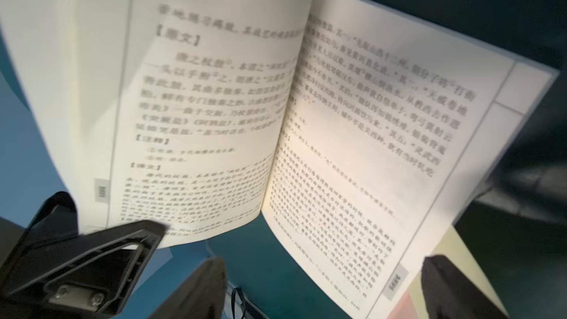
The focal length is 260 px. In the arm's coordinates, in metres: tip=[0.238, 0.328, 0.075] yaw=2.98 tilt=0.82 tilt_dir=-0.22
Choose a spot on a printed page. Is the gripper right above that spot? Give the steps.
Printed page: pixel (413, 103)
Spot straight below the gripper: (403, 206)
Gap right in the image ~ -0.004 m
Gap up in the image ~ 0.049 m
Image right, in the arm's axes = (cos(yaw), sin(yaw)) = (cos(2.98), sin(2.98)) = (-0.987, 0.161)
Image up, in the arm's axes = (-sin(yaw), cos(yaw)) = (-0.161, -0.987)
Move = gap right * image right + gap up * image up = -0.004 * (-0.987, 0.161) + 0.049 * (-0.161, -0.987) = (-0.004, -0.049) m
Goal = tip + move = (0.238, 0.328) + (-0.004, -0.049) = (0.234, 0.279) m
Length of the move = sqrt((-0.004)**2 + (-0.049)**2) = 0.049 m
Lined up (within 0.02 m)? 0.049 >= 0.02, so no
